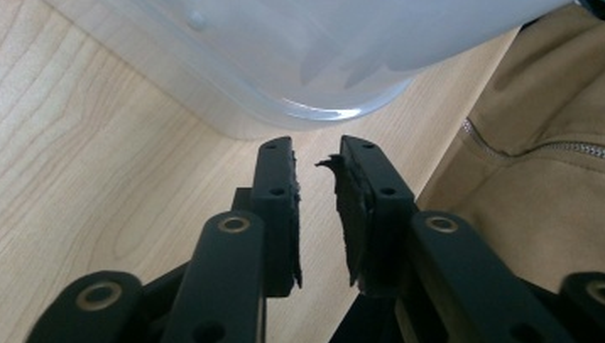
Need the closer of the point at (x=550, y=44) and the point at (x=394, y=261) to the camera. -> the point at (x=394, y=261)
